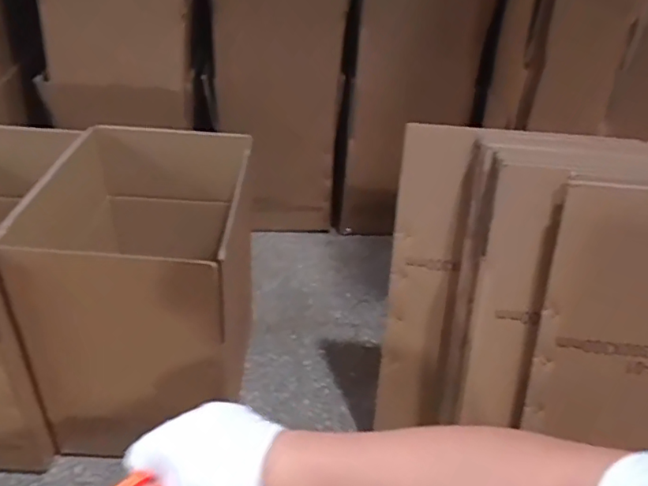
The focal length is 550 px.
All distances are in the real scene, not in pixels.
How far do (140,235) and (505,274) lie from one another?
741mm

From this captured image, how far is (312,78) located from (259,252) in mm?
456

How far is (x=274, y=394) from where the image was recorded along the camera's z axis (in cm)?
110.0

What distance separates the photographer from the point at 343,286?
1390mm

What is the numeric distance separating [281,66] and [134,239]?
1.990ft

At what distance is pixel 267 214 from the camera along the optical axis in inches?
61.49

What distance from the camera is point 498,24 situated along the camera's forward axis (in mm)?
1344

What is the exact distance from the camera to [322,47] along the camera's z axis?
1344 millimetres

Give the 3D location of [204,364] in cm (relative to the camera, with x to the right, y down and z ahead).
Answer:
(-18.9, 19.1, 86.6)

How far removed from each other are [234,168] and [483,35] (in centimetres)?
74.7

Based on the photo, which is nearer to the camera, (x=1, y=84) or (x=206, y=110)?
(x=1, y=84)

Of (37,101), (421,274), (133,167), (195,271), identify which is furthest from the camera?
(37,101)

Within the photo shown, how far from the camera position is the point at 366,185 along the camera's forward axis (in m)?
1.530

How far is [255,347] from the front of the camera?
1.204m

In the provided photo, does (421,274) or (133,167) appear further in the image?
(133,167)

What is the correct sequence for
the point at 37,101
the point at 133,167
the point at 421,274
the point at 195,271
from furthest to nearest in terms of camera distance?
the point at 37,101, the point at 133,167, the point at 421,274, the point at 195,271

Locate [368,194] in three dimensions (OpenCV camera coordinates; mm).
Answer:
(125, -135, 1541)

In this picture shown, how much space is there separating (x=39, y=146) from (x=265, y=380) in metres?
0.647

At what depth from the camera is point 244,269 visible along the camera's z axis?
1235mm

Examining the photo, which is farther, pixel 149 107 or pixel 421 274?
pixel 149 107

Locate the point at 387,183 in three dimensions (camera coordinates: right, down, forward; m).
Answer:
(0.174, -0.165, 1.528)

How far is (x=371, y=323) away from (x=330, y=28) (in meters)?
0.710

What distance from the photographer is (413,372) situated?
927mm
